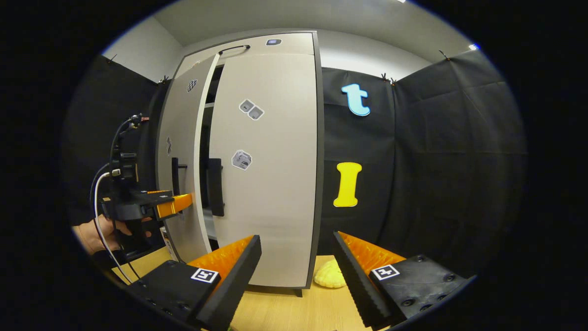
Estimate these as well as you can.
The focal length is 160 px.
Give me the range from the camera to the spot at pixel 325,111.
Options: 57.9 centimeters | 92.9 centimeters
92.9 centimeters
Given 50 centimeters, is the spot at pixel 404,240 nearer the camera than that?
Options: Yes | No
No
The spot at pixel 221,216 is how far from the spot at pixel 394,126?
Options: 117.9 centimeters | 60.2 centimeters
117.9 centimeters
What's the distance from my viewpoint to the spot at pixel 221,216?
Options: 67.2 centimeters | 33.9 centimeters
33.9 centimeters
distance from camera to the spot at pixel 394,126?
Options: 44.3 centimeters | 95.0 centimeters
95.0 centimeters
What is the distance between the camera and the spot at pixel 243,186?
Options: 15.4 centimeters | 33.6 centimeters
33.6 centimeters
